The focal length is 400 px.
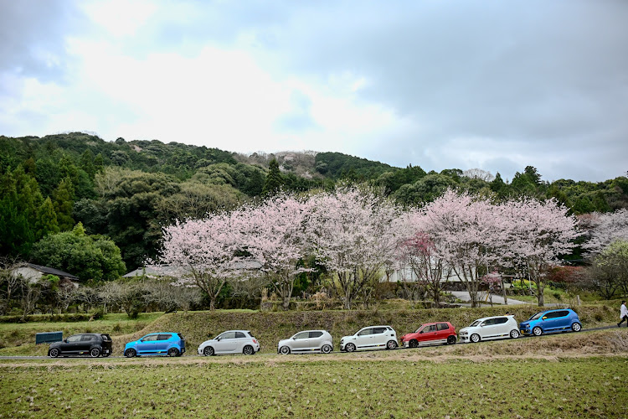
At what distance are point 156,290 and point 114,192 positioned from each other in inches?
1094

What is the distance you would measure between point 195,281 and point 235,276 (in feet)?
10.7

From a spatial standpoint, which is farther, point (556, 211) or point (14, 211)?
point (14, 211)

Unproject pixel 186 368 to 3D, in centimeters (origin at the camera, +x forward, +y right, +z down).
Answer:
(1498, -481, 598)

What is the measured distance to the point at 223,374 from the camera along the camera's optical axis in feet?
45.3

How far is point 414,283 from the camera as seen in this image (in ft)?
117

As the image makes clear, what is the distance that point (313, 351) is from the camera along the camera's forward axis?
19.1m

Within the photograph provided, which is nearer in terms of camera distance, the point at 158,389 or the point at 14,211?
the point at 158,389

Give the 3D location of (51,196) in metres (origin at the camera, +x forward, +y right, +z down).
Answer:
(55.66, -36.73, -1.82)

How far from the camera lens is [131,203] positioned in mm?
51375

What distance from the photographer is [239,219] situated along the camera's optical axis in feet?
96.6

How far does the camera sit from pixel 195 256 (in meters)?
26.9

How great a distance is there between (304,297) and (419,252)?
11.6m

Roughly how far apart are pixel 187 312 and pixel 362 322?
1147cm

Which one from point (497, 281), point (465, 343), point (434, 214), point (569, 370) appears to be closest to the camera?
point (569, 370)

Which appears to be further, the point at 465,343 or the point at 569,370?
the point at 465,343

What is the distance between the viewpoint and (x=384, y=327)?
63.4 feet

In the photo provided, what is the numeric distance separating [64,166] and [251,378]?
60.9 m

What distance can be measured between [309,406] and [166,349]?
11.1m

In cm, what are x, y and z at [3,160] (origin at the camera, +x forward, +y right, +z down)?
(5756, -4489, -709)

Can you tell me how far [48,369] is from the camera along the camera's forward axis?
15.3 m

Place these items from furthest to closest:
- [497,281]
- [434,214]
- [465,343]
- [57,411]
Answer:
[497,281] → [434,214] → [465,343] → [57,411]

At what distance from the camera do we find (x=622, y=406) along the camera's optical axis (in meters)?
10.3
